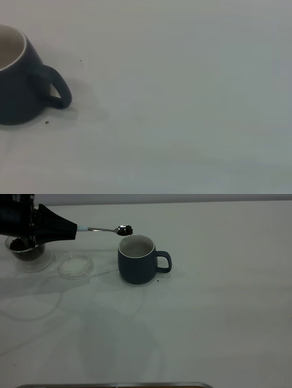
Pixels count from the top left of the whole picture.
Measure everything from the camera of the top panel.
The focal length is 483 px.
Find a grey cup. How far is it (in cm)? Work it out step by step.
Pixel: (6, 74)
Endpoints: (19, 31), (19, 124)
Size in pixels = 124 - 31 = 93 px
Actual size: about 10.3 cm
Depth = focal length * actual size / size in pixels = 483 * 10.3 / 93 = 53.5 cm
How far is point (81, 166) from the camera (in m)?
0.530
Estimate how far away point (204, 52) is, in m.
0.618
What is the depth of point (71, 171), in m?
0.527
